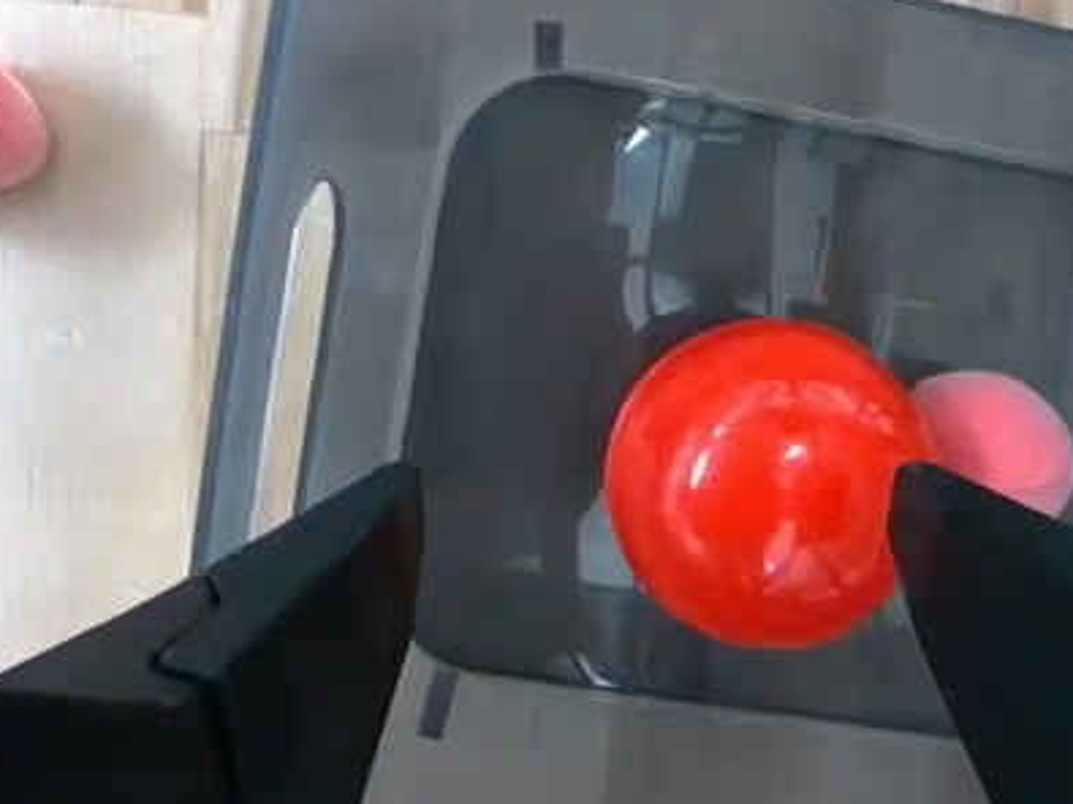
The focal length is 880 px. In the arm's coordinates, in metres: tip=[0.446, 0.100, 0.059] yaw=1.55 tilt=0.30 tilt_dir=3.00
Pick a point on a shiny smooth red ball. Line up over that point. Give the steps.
Shiny smooth red ball: pixel (767, 482)
Spot straight below the gripper: (653, 466)
Gap right in the picture ≈ 0.017 m
Gap up in the picture ≈ -0.002 m
Picture right, in the arm's axes = (cos(yaw), sin(yaw)) = (cos(1.55), sin(1.55)) = (0.021, 1.000)
Picture up, in the arm's axes = (-sin(yaw), cos(yaw)) = (-1.000, 0.021)
Move = gap right * picture right + gap up * picture up = 0.017 * (0.021, 1.000) + (-0.002) * (-1.000, 0.021) = (0.002, 0.017) m
New position = tip + move = (0.446, 0.100) + (0.002, 0.017) = (0.448, 0.117) m
Distance to move = sqrt(0.002^2 + 0.017^2) = 0.017 m
Lined up before the move (within 0.02 m)? 0.017 < 0.02, so yes
